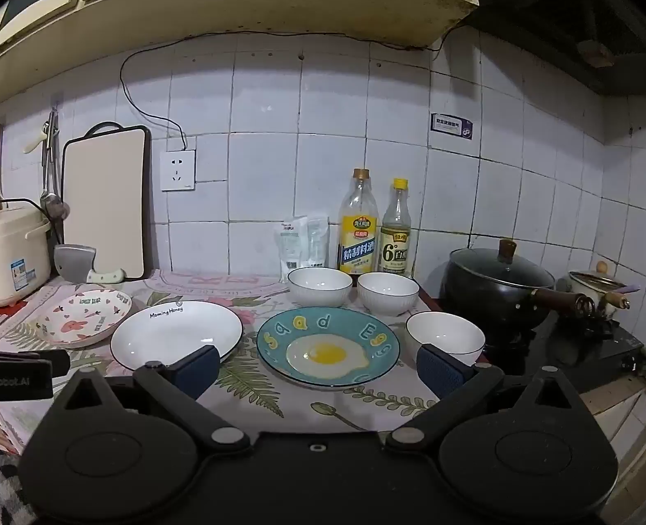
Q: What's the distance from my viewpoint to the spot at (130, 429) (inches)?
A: 2 in
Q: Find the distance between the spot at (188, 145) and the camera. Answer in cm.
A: 61 cm
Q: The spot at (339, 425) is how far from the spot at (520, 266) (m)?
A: 0.48 m
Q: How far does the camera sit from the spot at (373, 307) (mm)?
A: 537 mm
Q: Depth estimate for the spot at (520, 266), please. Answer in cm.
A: 53 cm
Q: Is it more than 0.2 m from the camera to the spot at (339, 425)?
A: yes
